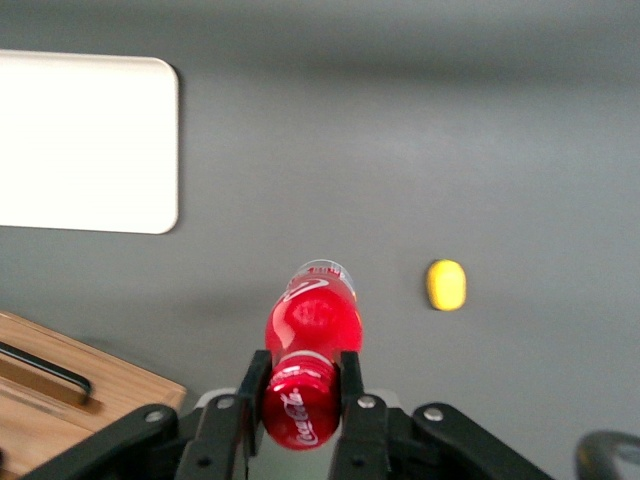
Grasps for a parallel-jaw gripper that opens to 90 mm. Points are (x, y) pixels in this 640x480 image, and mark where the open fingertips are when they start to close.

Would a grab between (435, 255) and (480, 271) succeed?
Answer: No

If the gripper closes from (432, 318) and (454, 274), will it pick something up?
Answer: No

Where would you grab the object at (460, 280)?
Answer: [[419, 285], [467, 281]]

